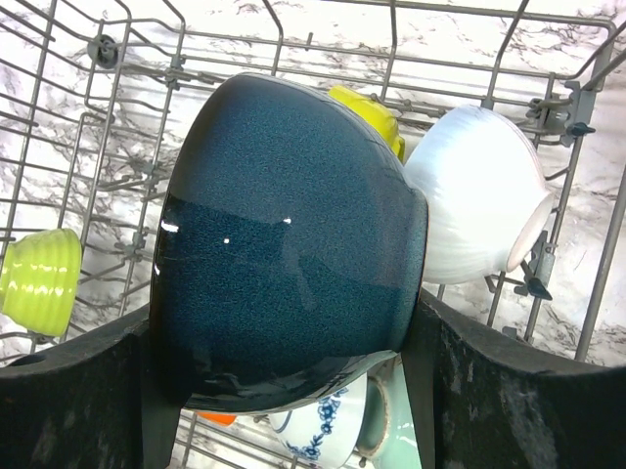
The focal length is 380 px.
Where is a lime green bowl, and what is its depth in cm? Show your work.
Position in the image: (42, 263)
Endpoints: (29, 329), (48, 231)
Apparent size = √((48 − 29)² + (329 − 231)²) = 100 px
True size ≈ 9.2 cm
Depth = focal length × true size ÷ apparent size = 380 × 9.2 ÷ 100 = 35.0 cm
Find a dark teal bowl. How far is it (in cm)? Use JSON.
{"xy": [291, 238], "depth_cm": 9.0}
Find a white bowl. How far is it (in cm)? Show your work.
Position in the image: (474, 166)
Endpoints: (465, 105), (493, 273)
Apparent size = √((493 − 465)² + (273 − 105)²) = 170 px
True size ≈ 10.0 cm
Depth = focal length × true size ÷ apparent size = 380 × 10.0 ÷ 170 = 22.4 cm
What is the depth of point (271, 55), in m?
0.413
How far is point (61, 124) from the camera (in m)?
0.476
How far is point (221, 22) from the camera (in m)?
0.429
